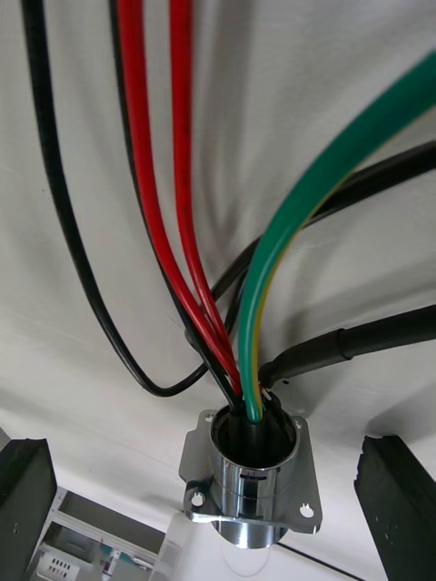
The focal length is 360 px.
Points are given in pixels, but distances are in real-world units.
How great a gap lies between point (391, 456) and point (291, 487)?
2.7 cm

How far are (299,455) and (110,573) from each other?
287.3 centimetres

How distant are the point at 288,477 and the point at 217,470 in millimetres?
18

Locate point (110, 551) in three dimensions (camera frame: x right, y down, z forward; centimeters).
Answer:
(-68.0, 171.4, 229.4)

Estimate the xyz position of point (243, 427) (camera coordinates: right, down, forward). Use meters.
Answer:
(0.007, 0.033, 0.084)

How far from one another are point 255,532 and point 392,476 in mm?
37

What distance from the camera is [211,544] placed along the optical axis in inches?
13.63

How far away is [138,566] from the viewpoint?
2.316m

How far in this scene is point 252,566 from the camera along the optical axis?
13.44 inches

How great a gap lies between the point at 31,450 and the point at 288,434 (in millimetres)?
64

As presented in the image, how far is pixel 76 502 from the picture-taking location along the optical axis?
247.7 cm

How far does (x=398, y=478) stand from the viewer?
0.278 feet

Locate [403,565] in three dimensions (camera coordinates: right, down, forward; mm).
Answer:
(46, 67, 86)

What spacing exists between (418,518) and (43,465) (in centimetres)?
9.0

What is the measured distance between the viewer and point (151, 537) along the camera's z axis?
100.96 inches

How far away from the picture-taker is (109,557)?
2.279m

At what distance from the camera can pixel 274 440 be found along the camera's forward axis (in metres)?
0.088

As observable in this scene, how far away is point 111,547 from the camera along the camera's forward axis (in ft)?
7.550
